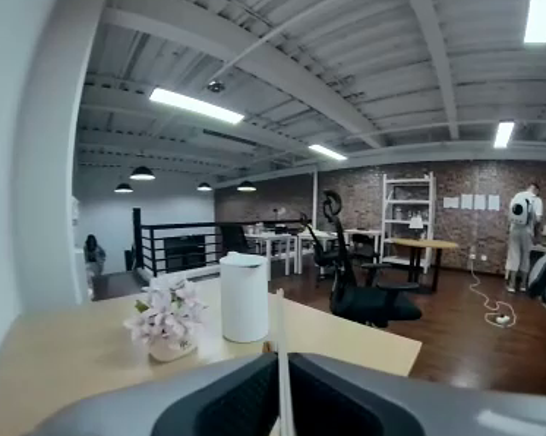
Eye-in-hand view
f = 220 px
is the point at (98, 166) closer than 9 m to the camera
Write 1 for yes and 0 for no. 1
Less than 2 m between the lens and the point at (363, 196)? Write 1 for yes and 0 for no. 0
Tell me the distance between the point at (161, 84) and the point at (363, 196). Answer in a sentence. In the real scene, the point at (161, 84) and the point at (363, 196) are separated by 4.29 m, point to point.
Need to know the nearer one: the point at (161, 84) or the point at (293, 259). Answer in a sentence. Checking the point at (161, 84) against the point at (293, 259), the one with less depth is the point at (161, 84).
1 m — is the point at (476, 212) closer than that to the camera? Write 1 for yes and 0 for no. 0
